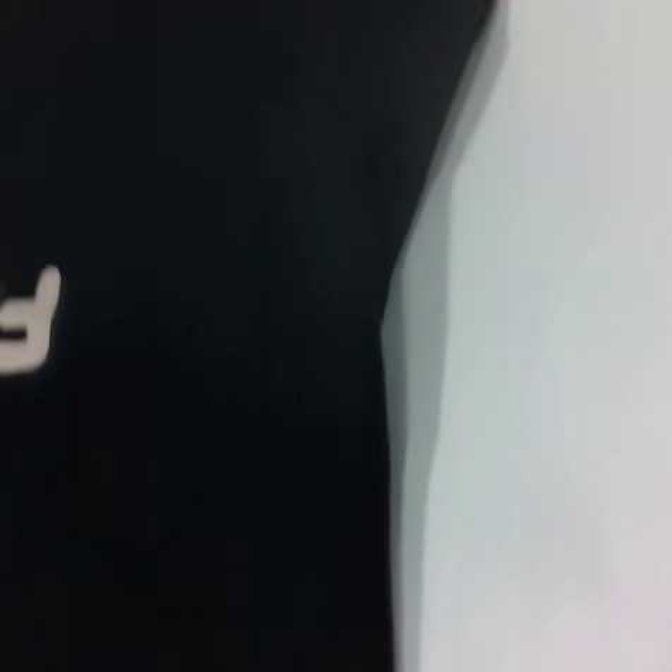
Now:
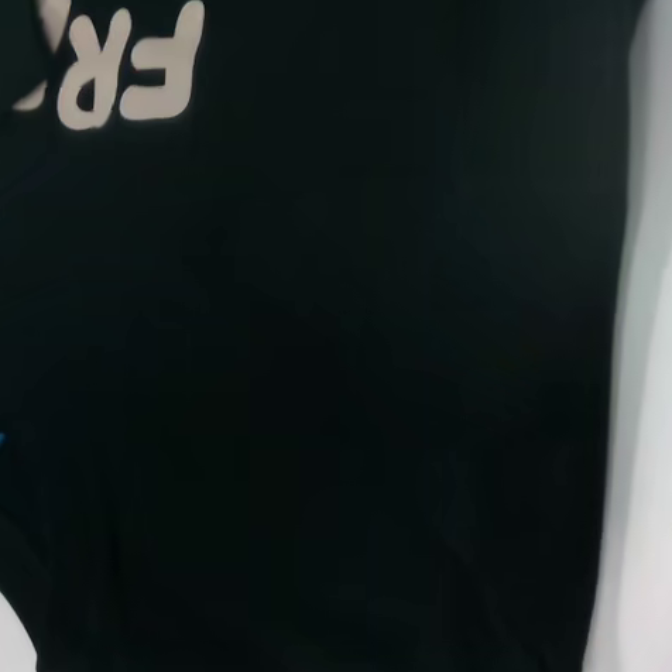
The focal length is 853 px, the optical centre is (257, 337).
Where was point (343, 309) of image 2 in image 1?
[181, 533]
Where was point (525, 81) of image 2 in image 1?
[313, 328]
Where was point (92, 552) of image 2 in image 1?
out of view
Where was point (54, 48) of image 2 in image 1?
out of view
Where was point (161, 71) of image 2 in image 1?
[23, 328]
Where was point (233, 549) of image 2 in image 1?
out of view
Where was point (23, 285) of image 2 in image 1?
out of view
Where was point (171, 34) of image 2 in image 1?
[32, 294]
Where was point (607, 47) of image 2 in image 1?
[371, 299]
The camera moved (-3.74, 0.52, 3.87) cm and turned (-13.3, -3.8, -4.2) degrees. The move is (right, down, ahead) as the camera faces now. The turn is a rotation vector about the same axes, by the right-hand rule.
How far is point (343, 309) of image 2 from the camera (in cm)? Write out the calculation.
Match in image 1: (181, 533)
Lens distortion: small
Without the rotation = (181, 533) rotated by (13.3, 3.8, 4.2) degrees = (233, 328)
Parallax in x = 233 - 343 = -110 px
Pixels from centre = 233 - 257 = -24 px
Depth = (focal length * move right - pixels from centre * move ahead) / parallax = (853 * (-3.74) - (-24) * 3.87) / (-110) = (-3190.22 - (-92.88)) / (-110) = -3097.34 / (-110) = 28.2 cm
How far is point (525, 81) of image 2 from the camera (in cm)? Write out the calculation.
Match in image 1: (313, 328)
Lens distortion: small
Without the rotation = (313, 328) rotated by (13.3, 3.8, 4.2) degrees = (381, 132)
Parallax in x = 381 - 525 = -144 px
Pixels from centre = 381 - 257 = 124 px
Depth = (focal length * move right - pixels from centre * move ahead) / parallax = (853 * (-3.74) - 124 * 3.87) / (-144) = (-3190.22 - 479.88) / (-144) = -3670.1 / (-144) = 25.5 cm
